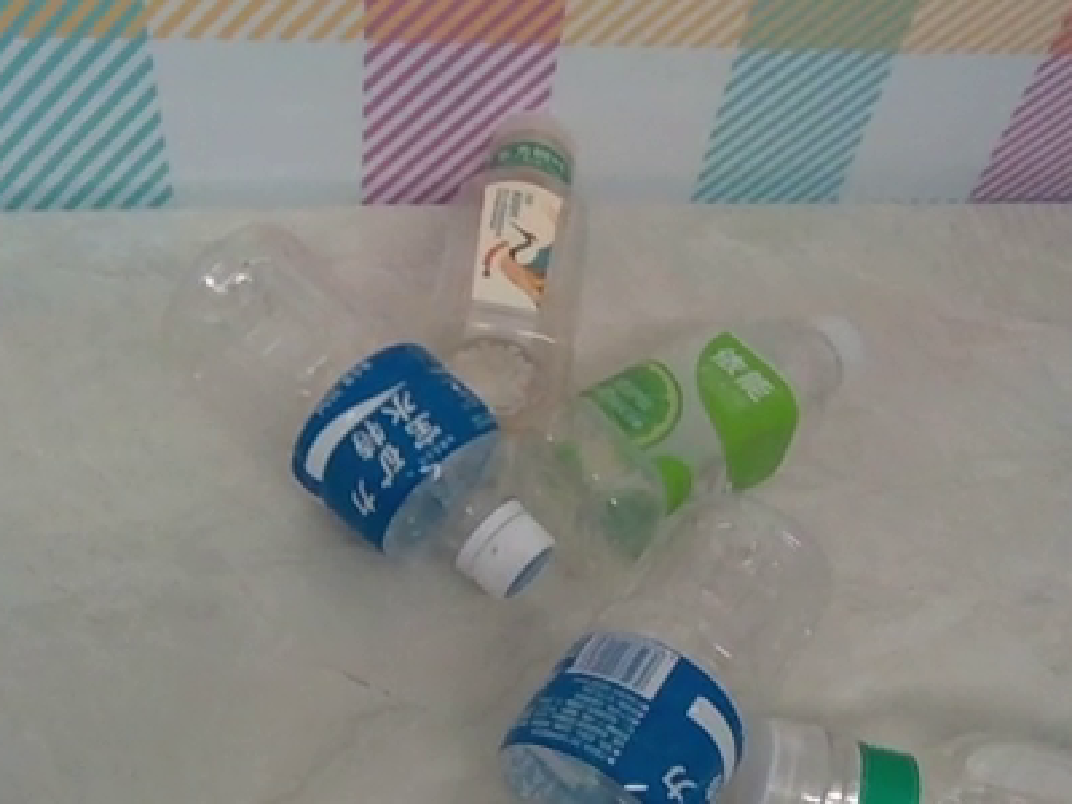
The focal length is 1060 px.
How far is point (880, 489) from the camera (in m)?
0.452
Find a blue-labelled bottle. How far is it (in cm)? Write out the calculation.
Position in the image: (623, 754)
Edge pixels: (556, 670), (725, 783)
Span in the image = √((725 - 556)² + (783 - 670)²) = 203 px
True span ≈ 6.0 cm
Depth = focal length · true span / span in the image = 1060 · 6.0 / 203 = 31.3 cm
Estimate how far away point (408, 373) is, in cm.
36.0
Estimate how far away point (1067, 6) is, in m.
0.516
